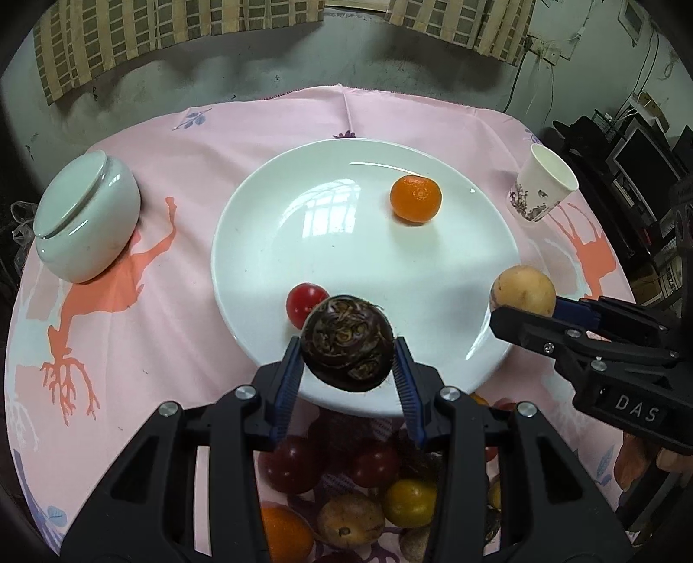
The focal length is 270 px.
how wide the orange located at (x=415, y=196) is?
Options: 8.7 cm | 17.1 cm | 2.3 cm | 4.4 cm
4.4 cm
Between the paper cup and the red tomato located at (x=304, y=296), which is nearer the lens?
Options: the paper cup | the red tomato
the red tomato
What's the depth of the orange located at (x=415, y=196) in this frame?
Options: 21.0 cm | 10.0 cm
21.0 cm
